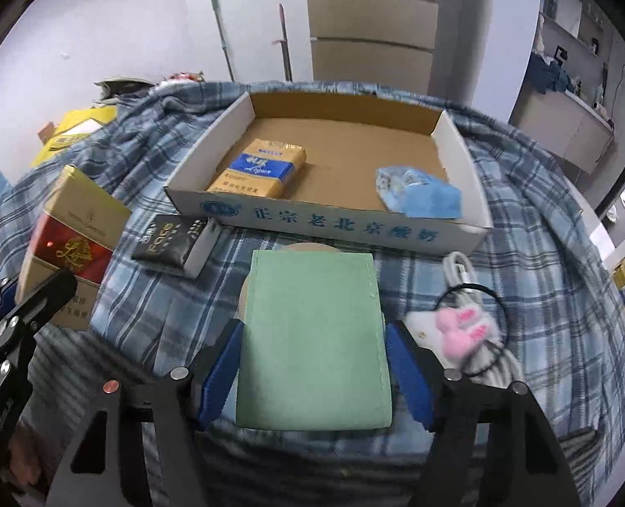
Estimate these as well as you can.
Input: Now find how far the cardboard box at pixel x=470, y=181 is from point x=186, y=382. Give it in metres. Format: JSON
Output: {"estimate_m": 0.225}
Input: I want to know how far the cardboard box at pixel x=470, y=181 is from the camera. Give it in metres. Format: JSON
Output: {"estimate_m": 0.173}
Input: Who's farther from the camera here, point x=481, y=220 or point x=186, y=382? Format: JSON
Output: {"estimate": "point x=481, y=220"}
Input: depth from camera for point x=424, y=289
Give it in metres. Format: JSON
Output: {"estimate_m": 0.161}
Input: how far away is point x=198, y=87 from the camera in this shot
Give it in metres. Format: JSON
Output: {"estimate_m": 0.304}
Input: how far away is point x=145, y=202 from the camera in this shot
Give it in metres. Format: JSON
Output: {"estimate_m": 0.228}
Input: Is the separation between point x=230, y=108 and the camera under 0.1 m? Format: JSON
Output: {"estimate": false}
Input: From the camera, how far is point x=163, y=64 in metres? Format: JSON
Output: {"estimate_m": 1.992}
